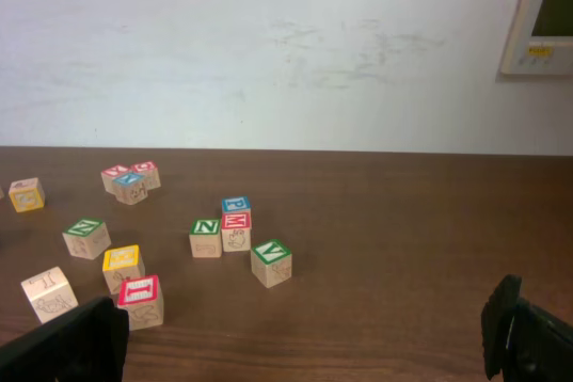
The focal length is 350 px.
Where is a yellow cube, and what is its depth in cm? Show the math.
Pixel: (26, 191)
Edge pixels: (24, 180), (29, 210)
Size in pixels = √((29 − 24)² + (210 − 180)²) = 30 px
Actual size ≈ 3.9 cm
Distance = focal length × actual size / size in pixels = 350 × 3.9 / 30 = 45.5 cm
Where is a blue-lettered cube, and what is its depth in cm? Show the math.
Pixel: (130, 182)
Edge pixels: (114, 193), (144, 184)
Size in pixels = √((144 − 114)² + (193 − 184)²) = 31 px
Actual size ≈ 4.0 cm
Distance = focal length × actual size / size in pixels = 350 × 4.0 / 31 = 45.2 cm
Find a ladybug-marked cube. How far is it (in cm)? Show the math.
Pixel: (270, 255)
Edge pixels: (262, 244), (281, 281)
Size in pixels = √((281 − 262)² + (281 − 244)²) = 42 px
Actual size ≈ 4.0 cm
Distance = focal length × actual size / size in pixels = 350 × 4.0 / 42 = 33.3 cm
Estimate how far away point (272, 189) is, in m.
0.505
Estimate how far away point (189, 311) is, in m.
0.308
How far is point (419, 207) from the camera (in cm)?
46.4
